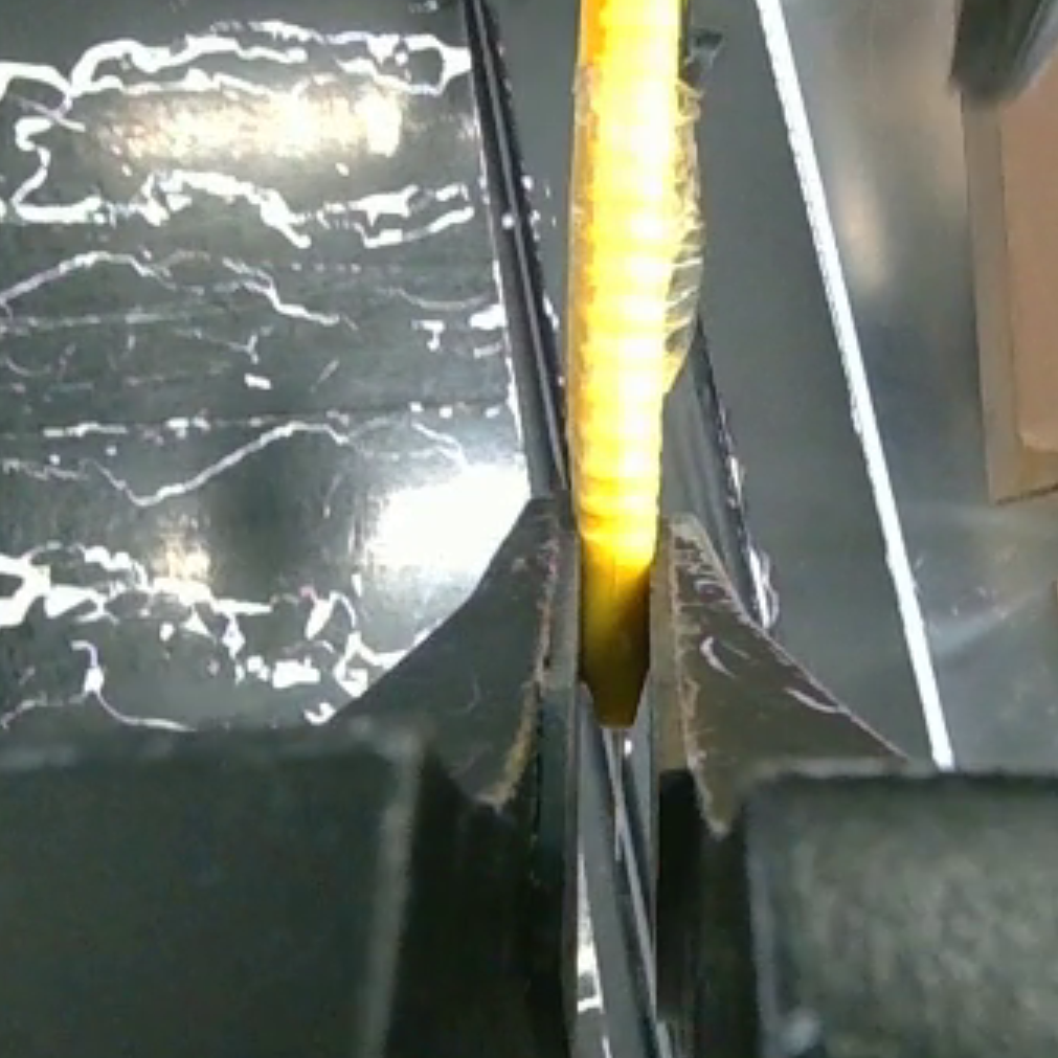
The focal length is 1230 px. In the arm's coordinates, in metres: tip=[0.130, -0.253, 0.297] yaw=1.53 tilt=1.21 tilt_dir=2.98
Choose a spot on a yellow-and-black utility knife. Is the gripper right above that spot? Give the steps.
Yellow-and-black utility knife: at (638, 95)
Spot straight below the gripper: (362, 700)
Offset right in the image ≈ -0.013 m, ignoring height (the point only appears right of the landing spot because of the viewpoint)
Offset up in the image ≈ 0.033 m
Image right, in the arm's axes = (cos(yaw), sin(yaw)) = (cos(1.53), sin(1.53)) = (0.041, 0.999)
Image up, in the arm's axes = (-sin(yaw), cos(yaw)) = (-0.999, 0.041)
Move = offset right * image right + offset up * image up = -0.013 * (0.041, 0.999) + 0.033 * (-0.999, 0.041) = (-0.034, -0.012) m
Target = tip + move = (0.130, -0.253) + (-0.034, -0.012) = (0.096, -0.265) m
Length of the move = sqrt((-0.034)^2 + (-0.012)^2) = 0.036 m
Lined up (within 0.02 m)? 0.036 >= 0.02, so no
